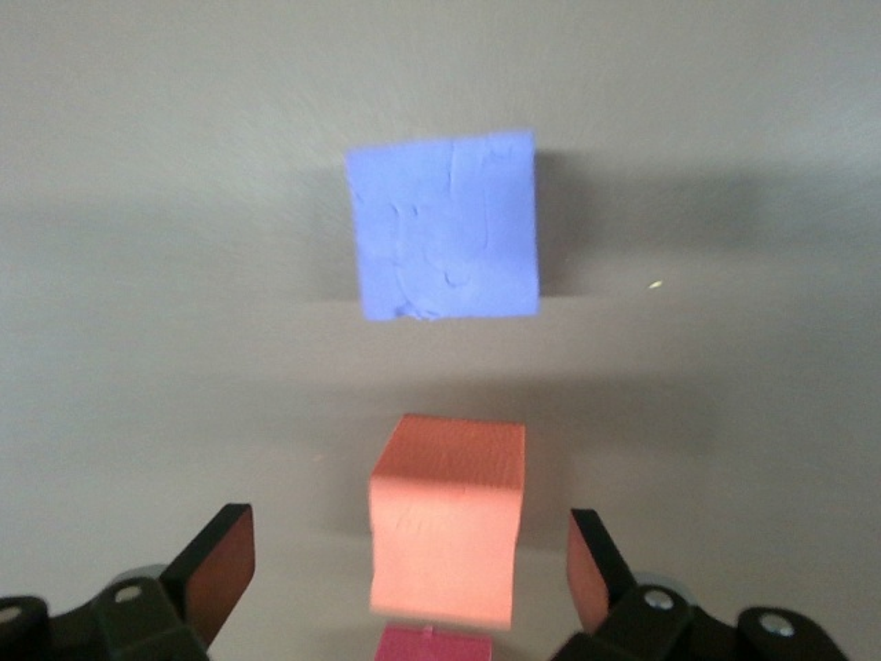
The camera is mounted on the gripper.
[INFO] the orange block at column 448, row 529 real width: 0.060 meters
[INFO] the orange block at column 448, row 529 max extent: 0.086 meters
[INFO] deeper of the orange block at column 448, row 529 and the purple cube at column 443, row 227: the orange block
